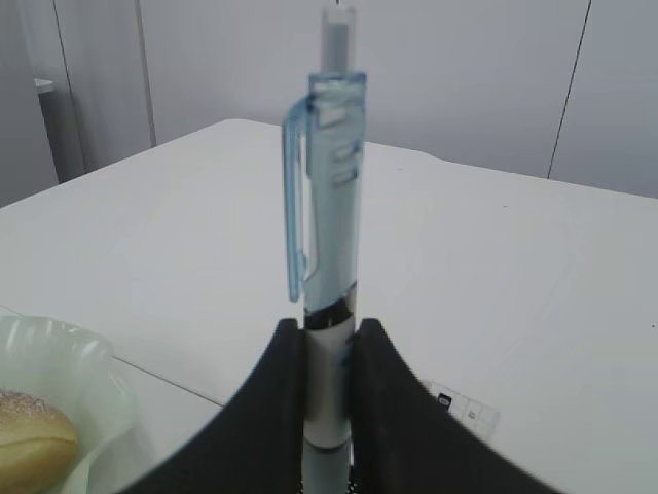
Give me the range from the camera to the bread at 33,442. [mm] 275 millimeters
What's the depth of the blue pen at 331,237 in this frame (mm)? 101 millimeters
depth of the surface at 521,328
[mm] 449 millimeters
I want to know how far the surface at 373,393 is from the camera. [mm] 85 millimeters
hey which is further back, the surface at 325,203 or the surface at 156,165 the surface at 156,165
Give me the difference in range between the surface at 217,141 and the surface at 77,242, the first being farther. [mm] 329 millimeters
